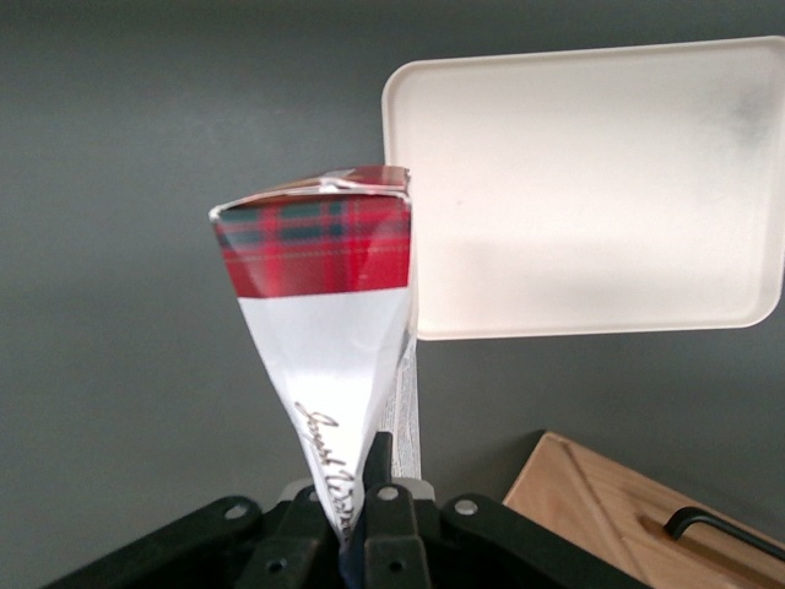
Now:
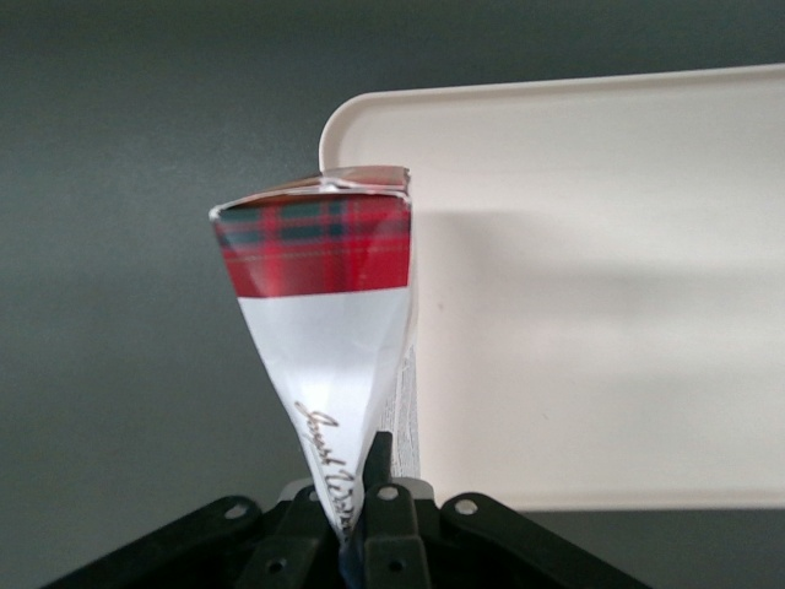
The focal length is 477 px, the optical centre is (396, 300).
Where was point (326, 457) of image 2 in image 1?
moved
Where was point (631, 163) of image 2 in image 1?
[581, 107]
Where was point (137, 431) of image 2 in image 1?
hidden
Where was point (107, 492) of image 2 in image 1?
[230, 337]
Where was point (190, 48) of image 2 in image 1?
[297, 30]
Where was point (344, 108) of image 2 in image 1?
[398, 73]
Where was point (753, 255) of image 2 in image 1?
[658, 167]
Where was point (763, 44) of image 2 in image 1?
[662, 32]
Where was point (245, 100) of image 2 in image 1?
[333, 65]
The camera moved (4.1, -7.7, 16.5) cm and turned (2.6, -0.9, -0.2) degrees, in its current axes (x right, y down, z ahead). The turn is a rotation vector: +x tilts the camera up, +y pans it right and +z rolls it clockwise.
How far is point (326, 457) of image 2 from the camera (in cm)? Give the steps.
Same point in image 1: it moved, so can't triangulate
Depth by eye ≈ 11.1 cm
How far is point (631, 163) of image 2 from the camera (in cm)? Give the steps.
Same point in image 1: (581, 107)
Lens distortion: small
With the camera's turn undone = (581, 107) rotated by (-2.6, 0.9, 0.2) degrees = (587, 131)
Parallax in x = 587 − 631 = -44 px
Pixels from centre = 587 − 396 = 191 px
Depth = (focal length × move right − pixels from centre × move ahead) / parallax = (477 × 4.1 − 191 × 16.5) / (-44) = (1955.7 − 3151.5) / (-44) = -1195.8 / (-44) = 27.2 cm
